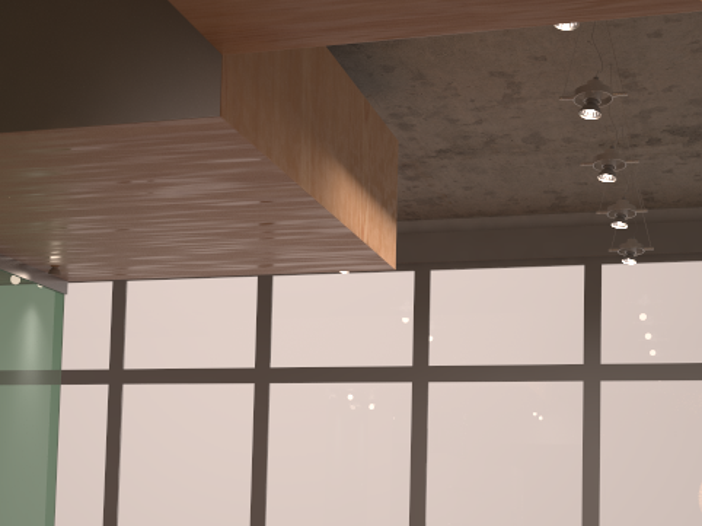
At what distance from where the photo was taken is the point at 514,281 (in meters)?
7.82

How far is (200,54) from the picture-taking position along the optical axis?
3.68 m

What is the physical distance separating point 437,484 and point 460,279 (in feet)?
4.12

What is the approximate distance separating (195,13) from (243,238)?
181cm

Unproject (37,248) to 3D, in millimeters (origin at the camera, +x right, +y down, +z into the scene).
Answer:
(-1312, -62, 5361)

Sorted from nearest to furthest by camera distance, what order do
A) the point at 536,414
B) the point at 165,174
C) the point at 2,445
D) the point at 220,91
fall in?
1. the point at 220,91
2. the point at 165,174
3. the point at 2,445
4. the point at 536,414

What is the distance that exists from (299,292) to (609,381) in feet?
6.55

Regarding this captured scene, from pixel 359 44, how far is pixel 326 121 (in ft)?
2.21

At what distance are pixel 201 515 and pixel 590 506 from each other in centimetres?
242

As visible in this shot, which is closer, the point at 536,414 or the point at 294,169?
the point at 294,169

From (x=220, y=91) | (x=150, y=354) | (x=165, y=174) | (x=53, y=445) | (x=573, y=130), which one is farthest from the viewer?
(x=150, y=354)

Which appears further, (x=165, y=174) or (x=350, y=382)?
(x=350, y=382)

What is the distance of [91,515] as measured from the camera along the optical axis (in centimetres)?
823

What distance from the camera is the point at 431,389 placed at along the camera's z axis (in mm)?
7810

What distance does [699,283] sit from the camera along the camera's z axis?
754 centimetres

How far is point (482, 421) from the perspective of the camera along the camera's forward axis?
7.69 meters

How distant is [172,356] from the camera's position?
27.2 feet

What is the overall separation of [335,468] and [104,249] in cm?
298

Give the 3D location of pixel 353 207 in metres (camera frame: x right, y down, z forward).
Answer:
(0.01, -0.21, 4.99)

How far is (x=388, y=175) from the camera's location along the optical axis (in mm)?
5568

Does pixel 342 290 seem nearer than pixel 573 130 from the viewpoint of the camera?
No

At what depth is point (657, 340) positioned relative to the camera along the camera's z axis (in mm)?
7528

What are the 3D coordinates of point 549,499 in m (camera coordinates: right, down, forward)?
(1.17, 1.38, 7.50)
